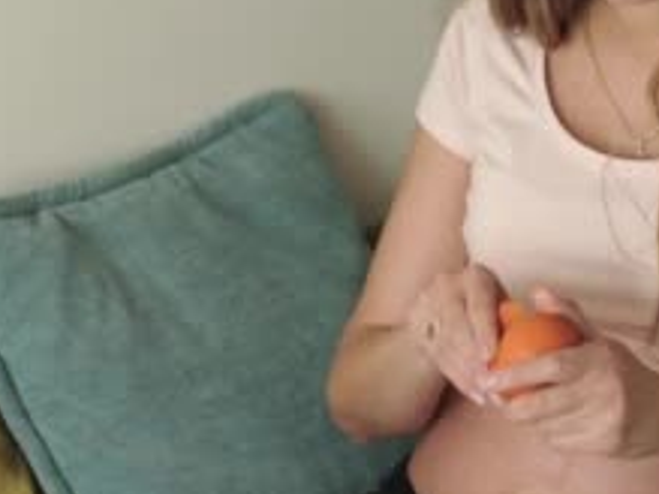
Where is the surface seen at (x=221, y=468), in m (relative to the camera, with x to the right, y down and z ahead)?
(-0.09, 0.18, 1.26)

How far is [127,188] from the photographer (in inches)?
52.3

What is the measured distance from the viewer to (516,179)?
3.89 feet

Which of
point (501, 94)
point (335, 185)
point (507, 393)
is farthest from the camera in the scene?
point (335, 185)

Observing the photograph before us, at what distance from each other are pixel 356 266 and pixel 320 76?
204 mm

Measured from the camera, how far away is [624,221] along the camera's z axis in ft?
3.72

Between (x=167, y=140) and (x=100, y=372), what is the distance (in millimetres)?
264

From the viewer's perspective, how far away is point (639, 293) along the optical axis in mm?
1149

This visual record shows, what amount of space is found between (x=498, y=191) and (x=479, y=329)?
0.82 ft

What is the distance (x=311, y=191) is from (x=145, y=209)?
0.16 m

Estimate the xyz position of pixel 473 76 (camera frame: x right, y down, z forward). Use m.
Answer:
(0.12, -0.14, 1.24)

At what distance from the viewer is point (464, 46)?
126cm

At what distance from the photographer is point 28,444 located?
1.23 meters

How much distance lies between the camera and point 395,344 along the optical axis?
3.89ft

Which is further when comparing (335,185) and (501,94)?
(335,185)

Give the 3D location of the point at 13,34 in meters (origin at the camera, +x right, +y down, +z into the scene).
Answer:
(-0.27, -0.18, 1.28)

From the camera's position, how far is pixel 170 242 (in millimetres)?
1307

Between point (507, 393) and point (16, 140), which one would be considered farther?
point (16, 140)

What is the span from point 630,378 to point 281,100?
601 mm

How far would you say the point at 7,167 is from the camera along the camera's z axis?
132 centimetres

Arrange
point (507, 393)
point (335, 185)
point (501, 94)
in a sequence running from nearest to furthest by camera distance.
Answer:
1. point (507, 393)
2. point (501, 94)
3. point (335, 185)

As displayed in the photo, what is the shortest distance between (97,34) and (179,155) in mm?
132
